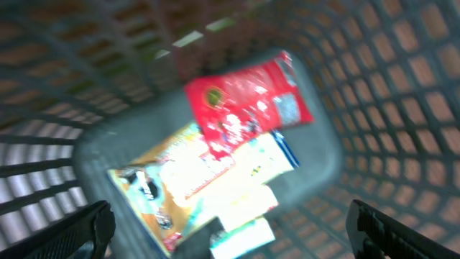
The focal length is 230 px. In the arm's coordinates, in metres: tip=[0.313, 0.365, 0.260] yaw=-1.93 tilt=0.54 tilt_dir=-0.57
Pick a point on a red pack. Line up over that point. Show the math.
Red pack: at (248, 103)
Where the gripper would land: (209, 167)
Error right in the picture ≈ 0.050 m
Error up in the picture ≈ 0.085 m
Picture right, in the arm's axes = (cos(yaw), sin(yaw)) = (cos(-1.93), sin(-1.93)) = (-0.352, -0.936)
Picture up, in the arm's axes = (-sin(yaw), cos(yaw)) = (0.936, -0.352)
Move = error right × picture right + error up × picture up = 0.050 × (-0.352, -0.936) + 0.085 × (0.936, -0.352) = (0.062, -0.077) m
Target = tip + move = (0.313, 0.365) + (0.062, -0.077) = (0.375, 0.288) m
Distance to move = √(0.062² + (-0.077)²) = 0.099 m
Already lined up (within 0.02 m)? 0.099 ≥ 0.02, so no
